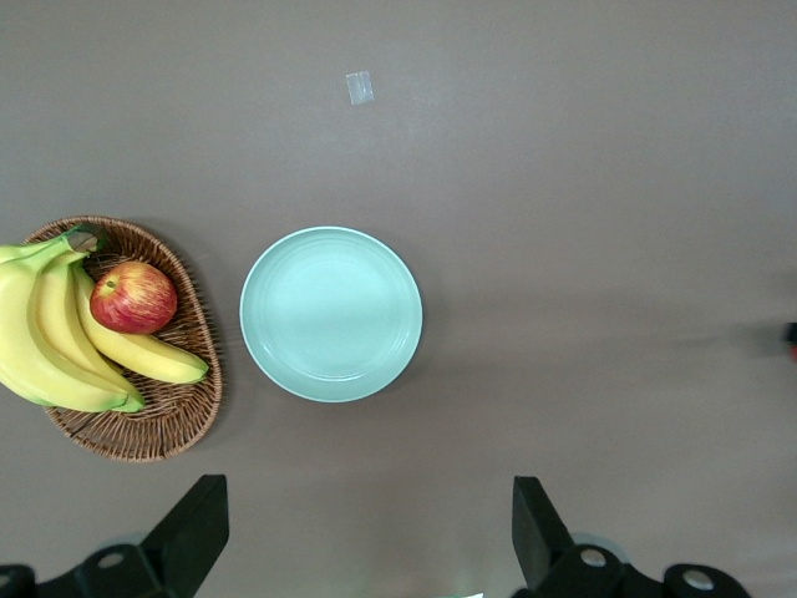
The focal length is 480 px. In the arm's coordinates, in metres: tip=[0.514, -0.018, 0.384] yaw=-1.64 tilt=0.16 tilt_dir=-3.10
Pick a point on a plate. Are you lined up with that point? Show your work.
Plate: at (330, 302)
Going straight down, the gripper lands at: (386, 277)
Error right in the image ~ -0.064 m
Error up in the image ~ -0.027 m
Image right, in the arm's axes = (cos(yaw), sin(yaw)) = (cos(-1.64), sin(-1.64)) = (-0.069, -0.998)
Image up, in the arm's axes = (-sin(yaw), cos(yaw)) = (0.998, -0.069)
Move = error right * image right + error up * image up = -0.064 * (-0.069, -0.998) + (-0.027) * (0.998, -0.069) = (-0.023, 0.066) m
Goal = tip + move = (0.514, -0.018) + (-0.023, 0.066) = (0.491, 0.048) m
Distance to move = sqrt((-0.023)**2 + 0.066**2) = 0.070 m
Lined up (within 0.02 m)? 0.070 >= 0.02, so no
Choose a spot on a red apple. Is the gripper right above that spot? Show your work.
Red apple: at (133, 299)
Going straight down, the gripper lands at: (386, 277)
Error right in the image ~ -0.244 m
Error up in the image ~ -0.002 m
Image right, in the arm's axes = (cos(yaw), sin(yaw)) = (cos(-1.64), sin(-1.64)) = (-0.069, -0.998)
Image up, in the arm's axes = (-sin(yaw), cos(yaw)) = (0.998, -0.069)
Move = error right * image right + error up * image up = -0.244 * (-0.069, -0.998) + (-0.002) * (0.998, -0.069) = (0.015, 0.244) m
Goal = tip + move = (0.514, -0.018) + (0.015, 0.244) = (0.529, 0.226) m
Distance to move = sqrt(0.015**2 + 0.244**2) = 0.244 m
Lined up (within 0.02 m)? 0.244 >= 0.02, so no
